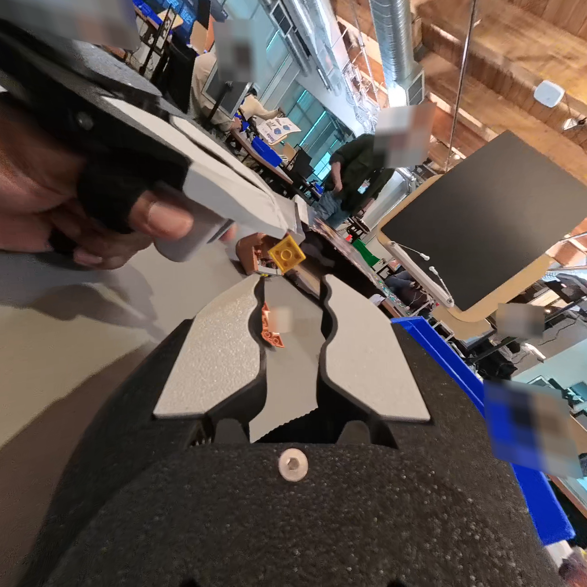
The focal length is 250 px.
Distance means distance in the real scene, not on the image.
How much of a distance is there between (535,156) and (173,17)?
2890mm

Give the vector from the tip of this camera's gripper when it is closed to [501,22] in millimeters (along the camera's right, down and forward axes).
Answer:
(2211, -2872, 2477)

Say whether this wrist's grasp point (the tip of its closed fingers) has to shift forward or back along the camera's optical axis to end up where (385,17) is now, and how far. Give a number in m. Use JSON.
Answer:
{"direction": "forward", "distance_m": 2.631}

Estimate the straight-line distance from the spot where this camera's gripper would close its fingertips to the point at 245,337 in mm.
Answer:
66

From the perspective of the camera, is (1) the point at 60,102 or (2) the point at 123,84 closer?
(1) the point at 60,102

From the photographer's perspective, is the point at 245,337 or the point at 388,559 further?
the point at 245,337

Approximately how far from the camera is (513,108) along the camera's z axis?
3.524 metres

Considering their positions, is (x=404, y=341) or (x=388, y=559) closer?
(x=388, y=559)

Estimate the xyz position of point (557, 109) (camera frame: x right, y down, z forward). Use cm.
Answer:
(329.4, -229.1, 307.3)

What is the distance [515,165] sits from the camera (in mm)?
619

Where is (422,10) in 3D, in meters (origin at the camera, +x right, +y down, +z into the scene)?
(1.561, -3.411, 2.969)

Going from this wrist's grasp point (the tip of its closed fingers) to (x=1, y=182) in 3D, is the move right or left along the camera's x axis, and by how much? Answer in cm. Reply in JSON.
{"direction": "left", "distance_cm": 12.2}

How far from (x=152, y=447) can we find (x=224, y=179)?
10.5cm

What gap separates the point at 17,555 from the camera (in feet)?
0.282

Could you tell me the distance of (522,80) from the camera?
8.821 ft

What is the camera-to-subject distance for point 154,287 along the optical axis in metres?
0.211

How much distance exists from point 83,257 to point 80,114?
0.093 m

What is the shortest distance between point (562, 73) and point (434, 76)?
6.727 feet

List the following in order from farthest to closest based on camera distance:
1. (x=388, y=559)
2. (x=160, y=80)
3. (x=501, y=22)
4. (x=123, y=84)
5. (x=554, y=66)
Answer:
(x=501, y=22) → (x=554, y=66) → (x=160, y=80) → (x=123, y=84) → (x=388, y=559)

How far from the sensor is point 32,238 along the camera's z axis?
141mm

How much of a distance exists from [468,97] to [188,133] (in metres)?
5.411

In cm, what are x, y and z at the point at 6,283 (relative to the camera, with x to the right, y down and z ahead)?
(-16.2, -0.6, 13.9)

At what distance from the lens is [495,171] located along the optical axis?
24.37 inches

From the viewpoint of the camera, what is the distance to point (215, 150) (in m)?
0.141

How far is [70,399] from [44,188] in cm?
10.2

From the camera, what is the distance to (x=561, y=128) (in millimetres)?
3226

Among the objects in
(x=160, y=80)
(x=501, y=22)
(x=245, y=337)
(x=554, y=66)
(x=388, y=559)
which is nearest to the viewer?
(x=388, y=559)
